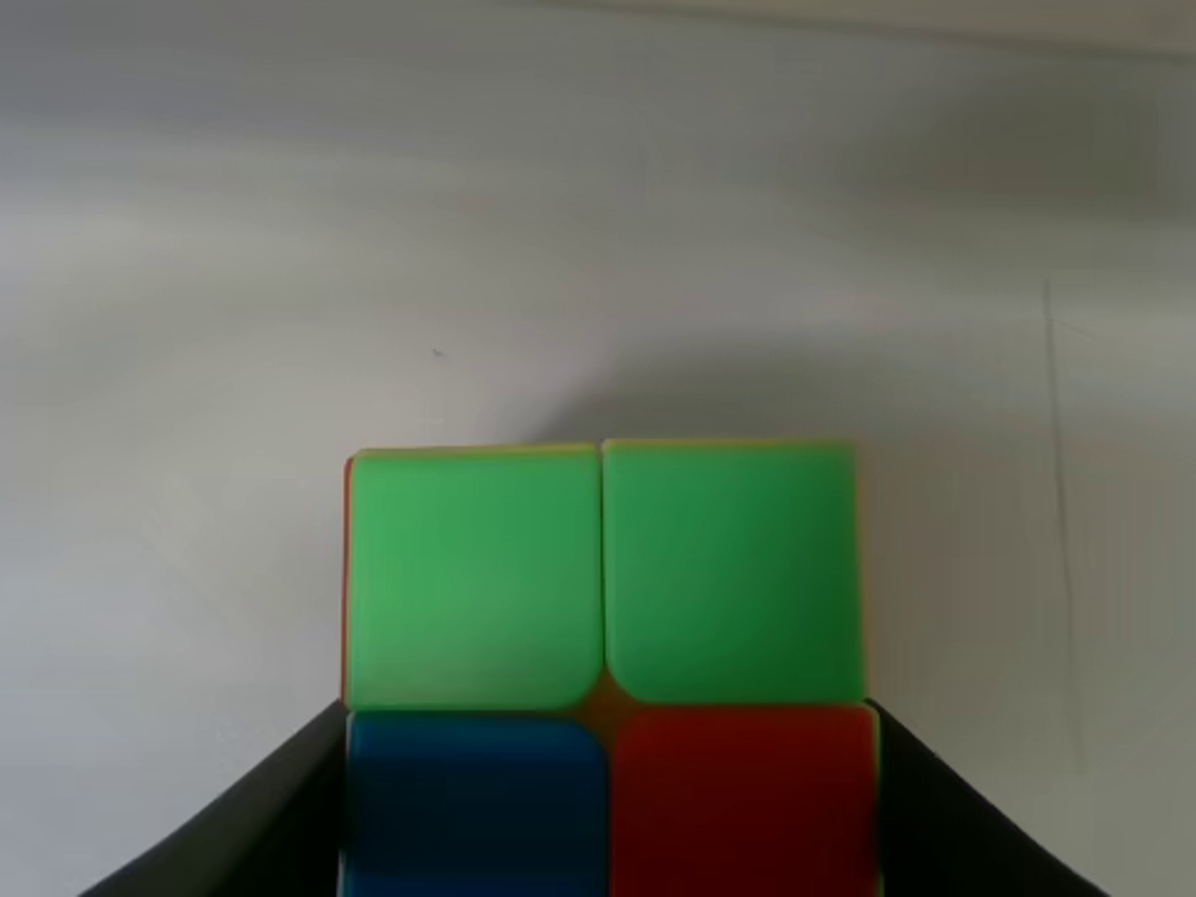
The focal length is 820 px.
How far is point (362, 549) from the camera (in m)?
0.086
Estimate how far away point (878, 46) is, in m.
0.192
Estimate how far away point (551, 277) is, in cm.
17.1
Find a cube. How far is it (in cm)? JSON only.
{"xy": [728, 512], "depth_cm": 8.5}
